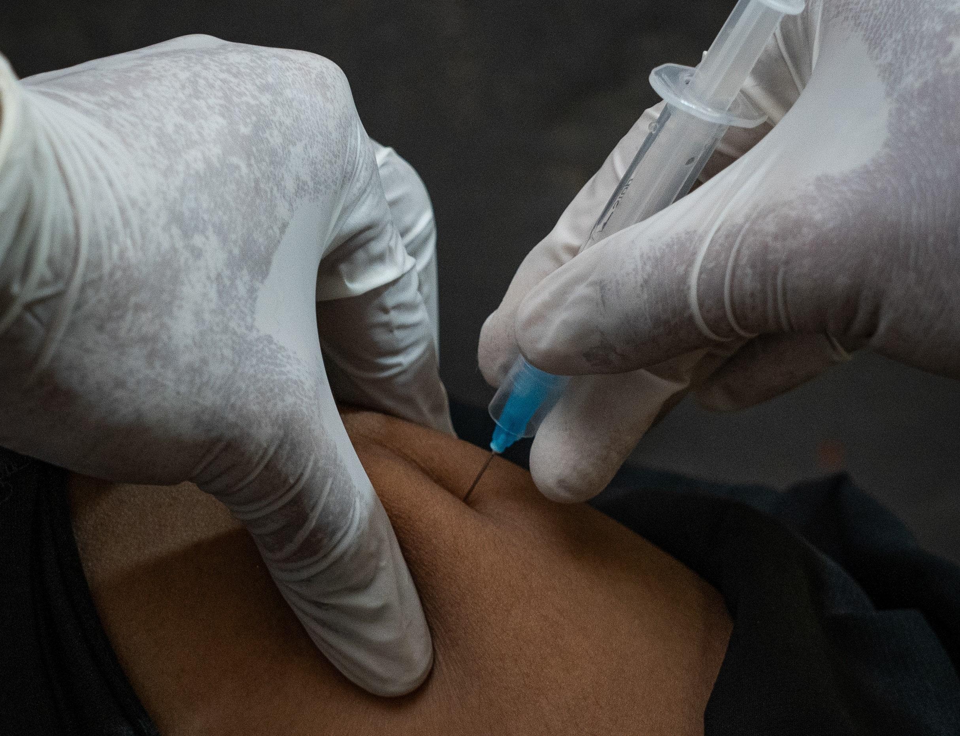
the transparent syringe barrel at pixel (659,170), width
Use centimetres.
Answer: 1.0 cm.
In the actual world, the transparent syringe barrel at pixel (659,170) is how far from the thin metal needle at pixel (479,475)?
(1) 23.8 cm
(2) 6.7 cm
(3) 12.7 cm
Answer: 2
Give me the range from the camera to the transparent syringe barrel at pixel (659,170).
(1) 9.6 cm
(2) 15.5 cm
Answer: 2
